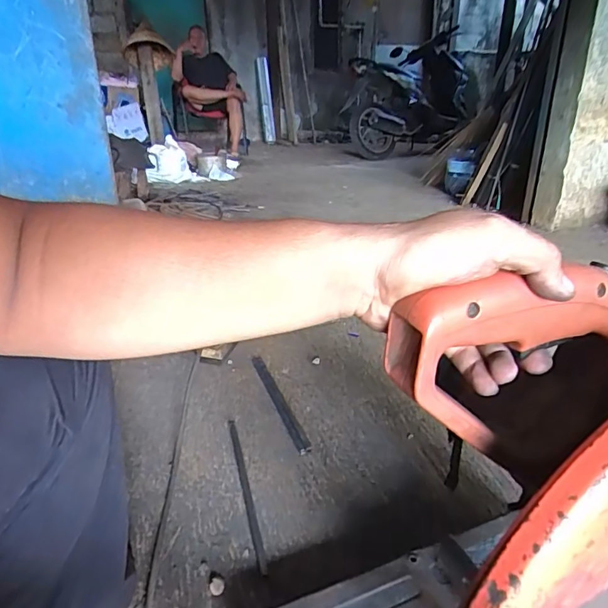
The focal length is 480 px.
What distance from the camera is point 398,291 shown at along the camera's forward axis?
251 mm

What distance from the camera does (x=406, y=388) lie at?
263mm

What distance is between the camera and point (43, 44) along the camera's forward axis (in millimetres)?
1266

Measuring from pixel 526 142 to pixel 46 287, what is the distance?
2.097 m

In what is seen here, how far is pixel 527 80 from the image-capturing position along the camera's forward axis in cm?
192.8

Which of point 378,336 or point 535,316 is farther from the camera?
point 378,336

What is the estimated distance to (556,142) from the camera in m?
1.781

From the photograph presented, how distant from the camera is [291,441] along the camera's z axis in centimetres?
83.5

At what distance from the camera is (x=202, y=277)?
0.267 meters

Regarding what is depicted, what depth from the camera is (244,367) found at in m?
1.042

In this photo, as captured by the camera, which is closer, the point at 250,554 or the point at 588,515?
the point at 588,515

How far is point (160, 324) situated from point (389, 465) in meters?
0.619

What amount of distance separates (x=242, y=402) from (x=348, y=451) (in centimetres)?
23.8

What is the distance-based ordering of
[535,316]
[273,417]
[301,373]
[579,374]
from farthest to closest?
[301,373] > [273,417] > [579,374] > [535,316]

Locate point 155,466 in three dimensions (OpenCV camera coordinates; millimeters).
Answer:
(-247, 271, 795)

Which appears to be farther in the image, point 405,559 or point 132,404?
point 132,404

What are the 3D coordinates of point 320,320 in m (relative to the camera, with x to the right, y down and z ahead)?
(0.009, 0.009, 0.280)

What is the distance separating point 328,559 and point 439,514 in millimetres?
181

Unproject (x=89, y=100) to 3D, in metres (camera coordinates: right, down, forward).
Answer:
(-0.609, -0.577, 1.356)

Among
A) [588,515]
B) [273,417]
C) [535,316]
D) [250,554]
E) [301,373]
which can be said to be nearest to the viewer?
[588,515]

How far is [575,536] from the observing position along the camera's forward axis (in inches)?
8.53

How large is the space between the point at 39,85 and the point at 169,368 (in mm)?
895

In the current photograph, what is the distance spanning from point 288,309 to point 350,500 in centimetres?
55.8
